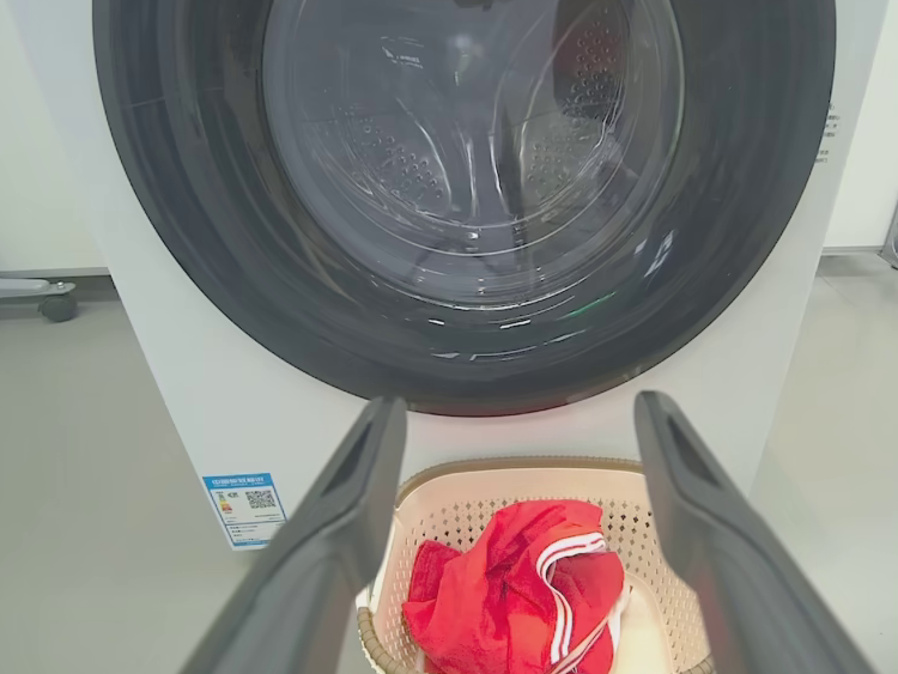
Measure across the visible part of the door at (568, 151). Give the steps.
True span ≈ 44.6 cm
Endpoints: (117, 151), (815, 151)
Apparent span = 815 - 117 = 698 px
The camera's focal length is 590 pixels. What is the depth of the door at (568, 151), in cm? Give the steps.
Depth = focal length · true span / apparent span = 590 · 44.6 / 698 = 37.7 cm
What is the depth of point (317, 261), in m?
0.432
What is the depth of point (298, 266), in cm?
42.5
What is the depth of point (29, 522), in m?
0.639
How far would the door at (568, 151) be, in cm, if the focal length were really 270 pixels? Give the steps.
Depth = focal length · true span / apparent span = 270 · 44.6 / 698 = 17.3 cm
